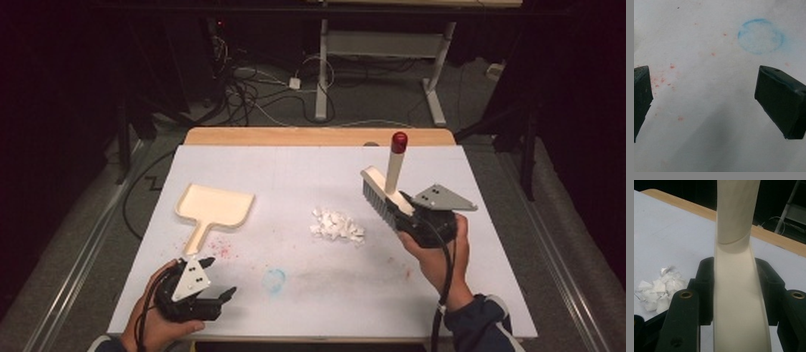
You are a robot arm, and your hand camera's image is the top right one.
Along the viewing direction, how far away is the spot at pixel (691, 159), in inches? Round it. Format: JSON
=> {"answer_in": 5}
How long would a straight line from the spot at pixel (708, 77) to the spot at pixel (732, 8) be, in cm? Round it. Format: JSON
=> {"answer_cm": 10}
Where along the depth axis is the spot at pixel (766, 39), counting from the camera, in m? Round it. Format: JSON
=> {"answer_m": 0.17}
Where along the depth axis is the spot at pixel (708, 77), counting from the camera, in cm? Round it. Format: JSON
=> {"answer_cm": 15}
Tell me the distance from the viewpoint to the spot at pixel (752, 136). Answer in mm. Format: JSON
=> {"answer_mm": 128}
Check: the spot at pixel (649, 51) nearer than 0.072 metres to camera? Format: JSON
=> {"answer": false}
